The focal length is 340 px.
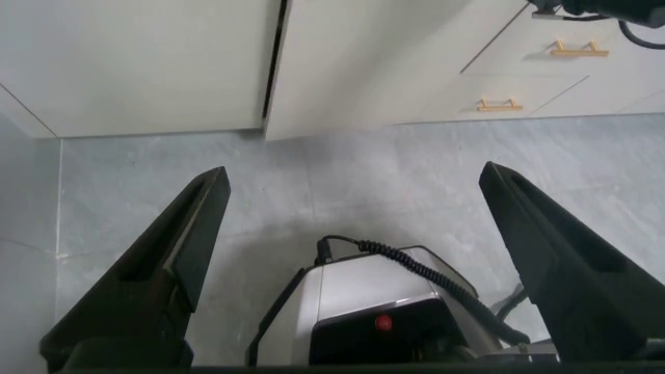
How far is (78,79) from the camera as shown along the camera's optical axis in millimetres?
498

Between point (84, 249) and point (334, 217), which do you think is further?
point (334, 217)

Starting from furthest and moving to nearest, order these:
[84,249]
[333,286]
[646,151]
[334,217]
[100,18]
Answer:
[646,151], [334,217], [84,249], [333,286], [100,18]

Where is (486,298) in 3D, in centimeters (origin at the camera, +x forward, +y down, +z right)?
(92.5, 29.3, 42.7)

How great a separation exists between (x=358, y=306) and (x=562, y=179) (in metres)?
0.971

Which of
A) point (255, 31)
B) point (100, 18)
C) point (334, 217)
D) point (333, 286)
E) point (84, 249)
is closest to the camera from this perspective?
point (100, 18)

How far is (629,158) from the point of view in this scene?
50.42 inches

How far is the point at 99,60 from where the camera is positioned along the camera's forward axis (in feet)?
1.553

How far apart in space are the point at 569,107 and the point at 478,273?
57.0 centimetres

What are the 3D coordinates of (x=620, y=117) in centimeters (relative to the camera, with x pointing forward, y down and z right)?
(134.3, -29.5, 116.0)

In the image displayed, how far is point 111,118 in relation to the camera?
61.2 centimetres

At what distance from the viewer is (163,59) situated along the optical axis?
0.497 meters

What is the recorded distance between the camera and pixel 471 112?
904 millimetres

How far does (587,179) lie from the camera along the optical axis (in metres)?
1.180

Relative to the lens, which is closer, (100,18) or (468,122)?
(100,18)

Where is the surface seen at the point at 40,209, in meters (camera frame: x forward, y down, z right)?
(0.623, 0.033, -0.538)

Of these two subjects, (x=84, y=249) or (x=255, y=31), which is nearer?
(x=255, y=31)

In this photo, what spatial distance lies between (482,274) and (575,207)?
470 millimetres

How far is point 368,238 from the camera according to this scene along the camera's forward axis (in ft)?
2.858

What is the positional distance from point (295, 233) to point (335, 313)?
29.6cm

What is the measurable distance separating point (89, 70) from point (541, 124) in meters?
1.303

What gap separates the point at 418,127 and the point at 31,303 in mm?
970

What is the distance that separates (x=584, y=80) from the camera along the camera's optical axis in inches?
32.94
